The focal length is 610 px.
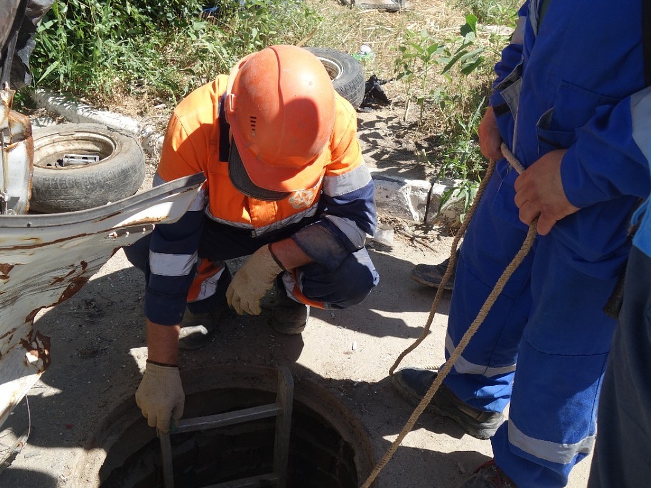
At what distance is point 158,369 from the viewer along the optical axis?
7.65 ft

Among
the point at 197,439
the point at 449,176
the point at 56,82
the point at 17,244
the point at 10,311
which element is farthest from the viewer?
the point at 56,82

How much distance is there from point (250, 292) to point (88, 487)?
94 centimetres

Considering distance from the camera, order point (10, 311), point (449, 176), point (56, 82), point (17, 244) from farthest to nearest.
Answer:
point (56, 82)
point (449, 176)
point (10, 311)
point (17, 244)

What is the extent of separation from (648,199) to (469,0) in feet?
22.5

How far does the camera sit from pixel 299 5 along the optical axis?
543 cm

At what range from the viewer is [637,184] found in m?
1.46

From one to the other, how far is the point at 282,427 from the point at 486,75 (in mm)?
3374

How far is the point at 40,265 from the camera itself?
1.51m

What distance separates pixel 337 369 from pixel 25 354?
1.40m

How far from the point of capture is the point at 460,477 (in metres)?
2.40

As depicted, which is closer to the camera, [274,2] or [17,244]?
[17,244]

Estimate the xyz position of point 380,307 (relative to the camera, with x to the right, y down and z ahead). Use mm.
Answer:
(291, 334, 3203)

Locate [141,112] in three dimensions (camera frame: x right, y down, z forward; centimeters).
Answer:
(-142, -102, 470)

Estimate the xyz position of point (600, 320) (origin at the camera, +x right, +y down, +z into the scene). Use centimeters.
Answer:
(79, 22, 177)

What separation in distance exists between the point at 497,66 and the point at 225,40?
337cm

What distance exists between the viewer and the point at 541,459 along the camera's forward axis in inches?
79.5

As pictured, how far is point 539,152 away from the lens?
1.79 metres

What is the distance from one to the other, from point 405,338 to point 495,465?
868mm

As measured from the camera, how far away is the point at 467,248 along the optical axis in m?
2.21

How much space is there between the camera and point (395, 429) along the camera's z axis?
2.55 metres

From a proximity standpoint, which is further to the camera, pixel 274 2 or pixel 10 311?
pixel 274 2

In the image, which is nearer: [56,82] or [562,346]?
[562,346]
